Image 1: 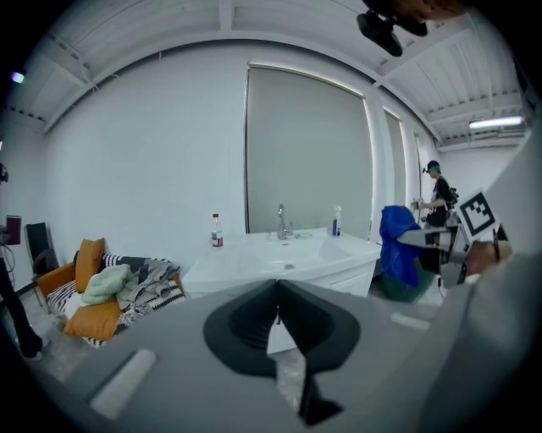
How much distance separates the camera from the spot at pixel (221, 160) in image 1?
83.1 cm
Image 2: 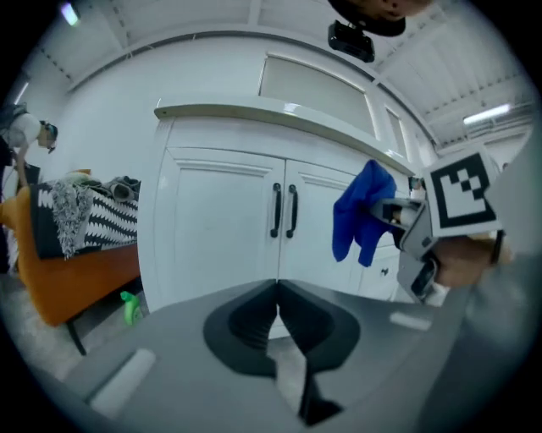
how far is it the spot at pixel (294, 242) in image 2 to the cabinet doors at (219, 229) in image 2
17.0 cm
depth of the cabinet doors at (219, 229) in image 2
25.8 cm
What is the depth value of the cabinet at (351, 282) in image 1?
59.4 cm
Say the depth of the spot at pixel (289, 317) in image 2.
8.8 cm
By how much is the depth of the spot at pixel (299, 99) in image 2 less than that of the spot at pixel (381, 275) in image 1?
74.1 cm
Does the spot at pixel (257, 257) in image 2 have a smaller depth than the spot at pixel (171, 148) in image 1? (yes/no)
yes
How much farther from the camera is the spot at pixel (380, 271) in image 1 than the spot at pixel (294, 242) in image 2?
72.7 cm
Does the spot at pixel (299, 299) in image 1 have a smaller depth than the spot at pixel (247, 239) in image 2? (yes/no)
yes
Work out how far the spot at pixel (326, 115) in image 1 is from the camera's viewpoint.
109.5 cm
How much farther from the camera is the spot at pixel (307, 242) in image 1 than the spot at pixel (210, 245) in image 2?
56.9 cm
